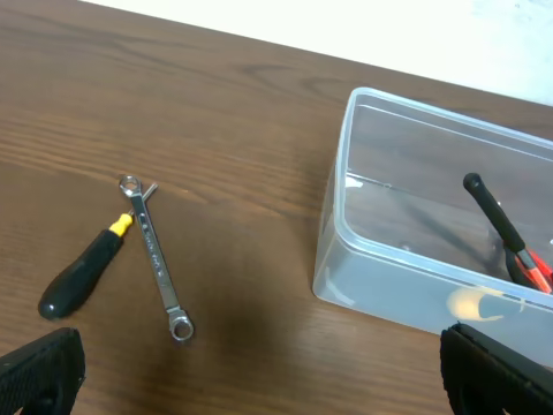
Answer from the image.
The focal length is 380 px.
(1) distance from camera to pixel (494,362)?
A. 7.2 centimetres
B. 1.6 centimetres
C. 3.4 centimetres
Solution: A. 7.2 centimetres
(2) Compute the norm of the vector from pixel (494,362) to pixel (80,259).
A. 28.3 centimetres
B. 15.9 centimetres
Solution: A. 28.3 centimetres
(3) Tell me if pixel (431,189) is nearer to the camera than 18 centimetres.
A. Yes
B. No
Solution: B. No
